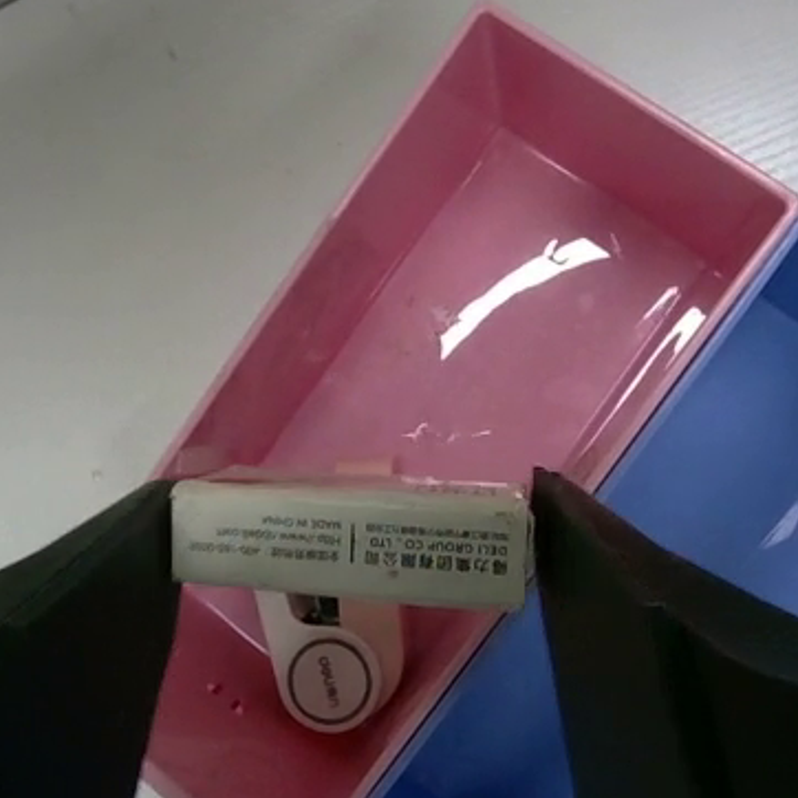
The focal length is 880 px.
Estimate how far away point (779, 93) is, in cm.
23.1
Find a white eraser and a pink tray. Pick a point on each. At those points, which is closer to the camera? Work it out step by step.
White eraser: at (349, 550), depth ≈ 12.7 cm
Pink tray: at (558, 212), depth ≈ 23.1 cm
Compare the depths: 12.7 < 23.1
Closer: white eraser
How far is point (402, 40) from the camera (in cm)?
24.9
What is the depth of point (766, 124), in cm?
23.1
